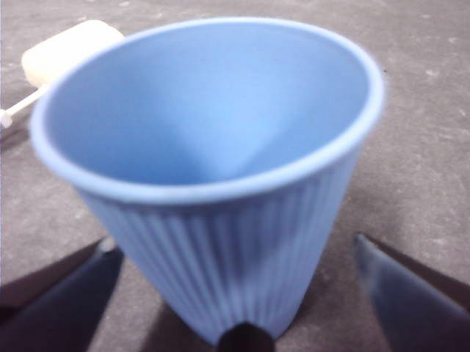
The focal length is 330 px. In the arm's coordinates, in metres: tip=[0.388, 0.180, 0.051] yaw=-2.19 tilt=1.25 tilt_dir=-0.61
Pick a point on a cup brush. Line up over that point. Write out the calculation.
Cup brush: at (62, 48)
Spot straight below the gripper: (239, 289)
Error right in the image: about -0.142 m
Error up in the image: about 0.179 m
Image right, in the arm's axes = (cos(yaw), sin(yaw)) = (cos(-2.19), sin(-2.19)) = (-0.580, -0.814)
Image up, in the arm's axes = (-sin(yaw), cos(yaw)) = (0.814, -0.580)
Move = error right * image right + error up * image up = -0.142 * (-0.580, -0.814) + 0.179 * (0.814, -0.580) = (0.228, 0.012) m
Target = tip + move = (0.388, 0.180) + (0.228, 0.012) = (0.616, 0.192) m
Length of the move = sqrt(0.228^2 + 0.012^2) = 0.228 m
Lined up already (within 0.02 m)? 0.228 >= 0.02, so no
